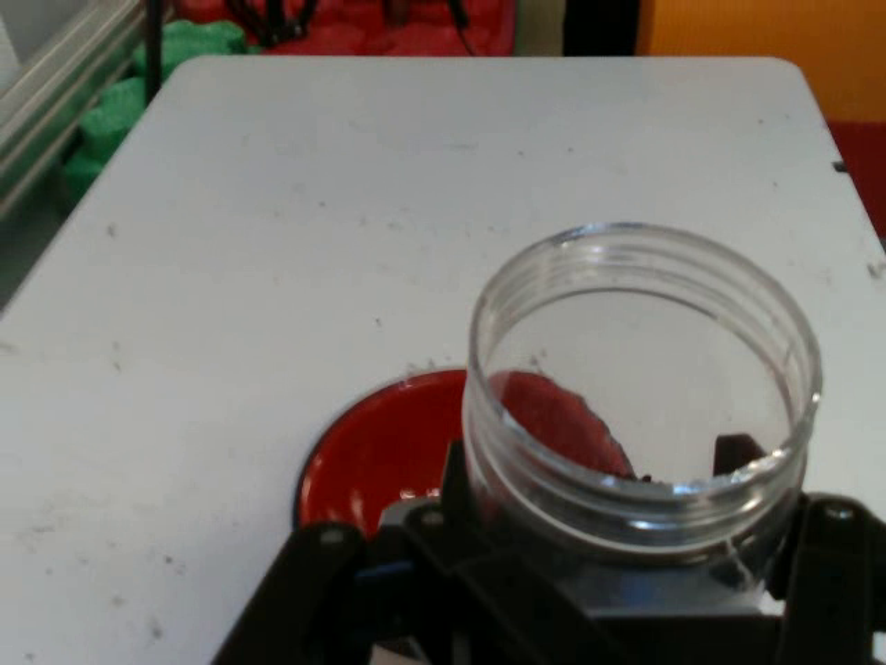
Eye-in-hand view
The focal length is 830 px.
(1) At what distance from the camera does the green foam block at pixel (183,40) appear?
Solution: Roughly 981 mm
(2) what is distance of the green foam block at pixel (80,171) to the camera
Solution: Roughly 857 mm
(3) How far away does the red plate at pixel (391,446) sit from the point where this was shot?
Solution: Roughly 420 mm
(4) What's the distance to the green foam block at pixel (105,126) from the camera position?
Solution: Roughly 850 mm
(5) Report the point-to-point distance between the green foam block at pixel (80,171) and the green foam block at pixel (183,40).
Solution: Roughly 224 mm
